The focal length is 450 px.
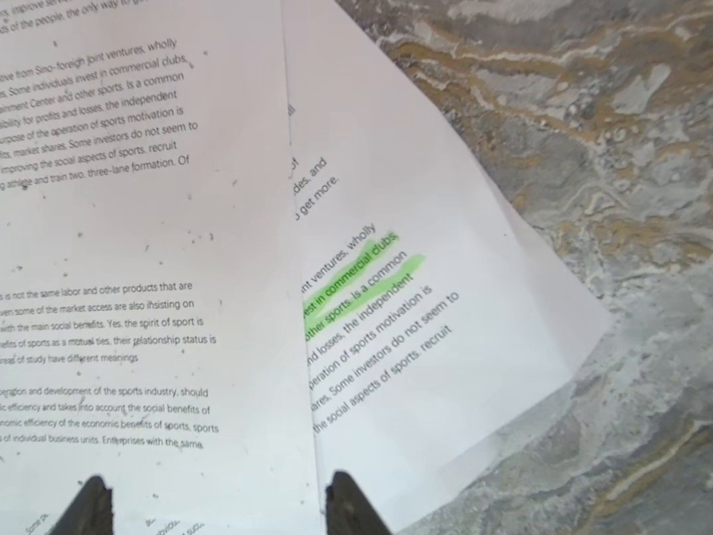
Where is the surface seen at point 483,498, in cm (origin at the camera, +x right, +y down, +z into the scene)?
(4.0, 7.4, 18.0)

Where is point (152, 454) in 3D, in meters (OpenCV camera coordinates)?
(-0.081, 0.071, 0.169)

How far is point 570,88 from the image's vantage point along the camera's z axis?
16.1 cm

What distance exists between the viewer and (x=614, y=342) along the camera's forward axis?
6.86 inches

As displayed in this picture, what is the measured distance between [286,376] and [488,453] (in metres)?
0.071

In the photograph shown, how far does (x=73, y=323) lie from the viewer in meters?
0.158

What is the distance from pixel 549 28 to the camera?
0.516 feet

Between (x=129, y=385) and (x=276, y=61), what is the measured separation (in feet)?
0.419

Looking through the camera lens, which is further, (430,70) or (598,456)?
(598,456)

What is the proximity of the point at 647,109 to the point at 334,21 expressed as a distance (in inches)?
3.75

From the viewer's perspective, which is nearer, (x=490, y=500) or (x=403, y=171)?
(x=403, y=171)

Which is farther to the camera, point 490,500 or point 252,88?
point 490,500

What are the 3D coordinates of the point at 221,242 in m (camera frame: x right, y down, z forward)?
(-0.049, -0.009, 0.158)

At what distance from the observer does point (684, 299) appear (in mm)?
174

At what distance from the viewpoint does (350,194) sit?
159mm

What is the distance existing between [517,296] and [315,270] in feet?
0.212

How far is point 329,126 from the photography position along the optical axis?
155 millimetres

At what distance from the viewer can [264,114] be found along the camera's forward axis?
0.500 ft

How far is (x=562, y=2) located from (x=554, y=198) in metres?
0.055

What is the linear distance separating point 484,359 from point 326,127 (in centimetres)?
9.0

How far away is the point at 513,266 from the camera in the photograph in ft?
0.551
